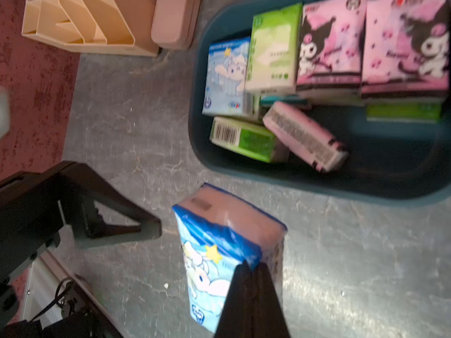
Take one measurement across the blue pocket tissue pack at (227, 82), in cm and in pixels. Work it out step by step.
Actual size ~ 7.4 cm
Edges: (227, 41), (227, 115)
Size in the image = 115 - 41 = 74 px
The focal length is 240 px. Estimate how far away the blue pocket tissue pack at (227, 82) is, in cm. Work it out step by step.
Distance from the camera = focal length * actual size / size in the image = 240 * 7.4 / 74 = 24.0 cm
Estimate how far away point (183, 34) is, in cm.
34.4
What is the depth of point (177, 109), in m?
0.37
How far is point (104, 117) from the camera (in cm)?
47.6
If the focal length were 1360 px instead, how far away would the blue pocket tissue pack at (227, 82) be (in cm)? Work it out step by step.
Distance from the camera = focal length * actual size / size in the image = 1360 * 7.4 / 74 = 136.0 cm
